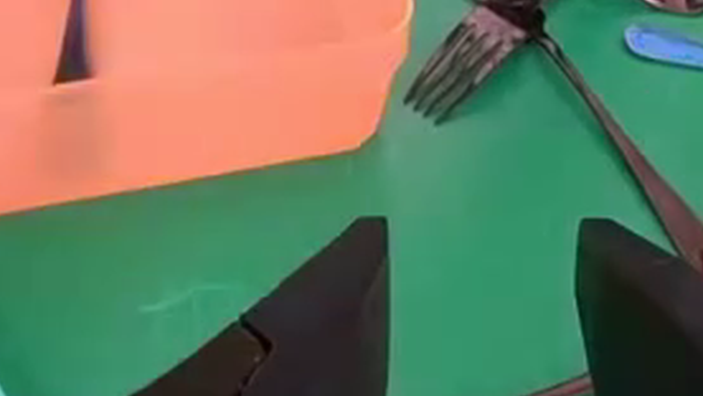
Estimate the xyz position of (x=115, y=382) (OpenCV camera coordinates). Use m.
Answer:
(-0.073, 0.056, 0.268)

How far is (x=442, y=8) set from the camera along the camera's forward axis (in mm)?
363

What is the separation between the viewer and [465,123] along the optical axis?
328 mm

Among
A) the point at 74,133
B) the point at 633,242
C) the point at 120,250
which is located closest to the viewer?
the point at 633,242

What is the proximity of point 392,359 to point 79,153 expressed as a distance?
0.396 feet

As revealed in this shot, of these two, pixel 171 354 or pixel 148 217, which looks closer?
pixel 171 354

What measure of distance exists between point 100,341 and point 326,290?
0.684ft

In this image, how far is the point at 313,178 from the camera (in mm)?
311

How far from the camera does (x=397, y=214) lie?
0.995 feet

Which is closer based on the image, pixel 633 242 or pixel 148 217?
pixel 633 242

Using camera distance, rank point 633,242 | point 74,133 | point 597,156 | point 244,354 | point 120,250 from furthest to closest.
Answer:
1. point 597,156
2. point 120,250
3. point 74,133
4. point 633,242
5. point 244,354

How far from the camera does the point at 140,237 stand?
296 mm

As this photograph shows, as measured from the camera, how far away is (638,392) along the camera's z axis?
0.279ft

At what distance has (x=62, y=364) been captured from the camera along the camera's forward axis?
27.0 centimetres

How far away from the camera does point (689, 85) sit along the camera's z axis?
1.122 feet

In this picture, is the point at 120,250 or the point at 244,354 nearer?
the point at 244,354

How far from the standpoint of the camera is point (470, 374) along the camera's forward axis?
0.885ft

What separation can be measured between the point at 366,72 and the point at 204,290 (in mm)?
91

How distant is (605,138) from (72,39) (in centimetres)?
22.2

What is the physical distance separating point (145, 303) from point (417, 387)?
0.093 m

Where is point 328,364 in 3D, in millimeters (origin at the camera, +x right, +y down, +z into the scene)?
(-2, 13, 69)

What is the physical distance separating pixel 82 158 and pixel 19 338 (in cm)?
6.0

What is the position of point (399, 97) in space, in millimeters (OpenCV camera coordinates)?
(20, -41, 333)
